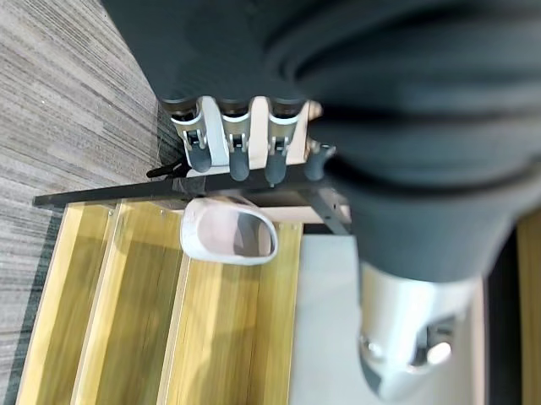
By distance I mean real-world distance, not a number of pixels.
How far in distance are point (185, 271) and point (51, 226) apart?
0.445 meters

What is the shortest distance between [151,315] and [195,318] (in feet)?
0.597

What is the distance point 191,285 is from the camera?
33.5 cm

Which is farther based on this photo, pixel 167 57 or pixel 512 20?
pixel 167 57

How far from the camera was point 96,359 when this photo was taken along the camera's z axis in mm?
395

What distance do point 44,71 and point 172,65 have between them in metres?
0.722

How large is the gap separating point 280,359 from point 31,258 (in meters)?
0.546

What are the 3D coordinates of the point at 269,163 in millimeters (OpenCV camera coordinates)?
(-4, -32, 150)

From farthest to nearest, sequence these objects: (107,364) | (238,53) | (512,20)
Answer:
(107,364)
(238,53)
(512,20)

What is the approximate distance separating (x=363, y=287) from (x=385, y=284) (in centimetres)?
1.6

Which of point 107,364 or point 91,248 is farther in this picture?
point 91,248

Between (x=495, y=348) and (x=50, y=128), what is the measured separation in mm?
882

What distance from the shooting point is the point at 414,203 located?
0.063m

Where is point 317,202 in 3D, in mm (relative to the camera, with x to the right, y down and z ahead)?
(43, -17, 272)

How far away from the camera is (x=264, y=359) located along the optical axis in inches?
18.91

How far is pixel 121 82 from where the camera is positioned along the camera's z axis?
68.6cm

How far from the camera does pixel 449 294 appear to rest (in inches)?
3.48

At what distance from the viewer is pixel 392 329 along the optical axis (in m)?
0.107

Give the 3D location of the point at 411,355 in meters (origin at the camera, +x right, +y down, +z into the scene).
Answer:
(0.058, 0.059, 0.112)

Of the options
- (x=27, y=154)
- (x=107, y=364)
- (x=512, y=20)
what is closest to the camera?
(x=512, y=20)

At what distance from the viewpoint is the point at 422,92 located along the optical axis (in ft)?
0.159

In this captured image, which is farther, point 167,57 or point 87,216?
point 87,216

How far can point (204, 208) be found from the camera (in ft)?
1.034
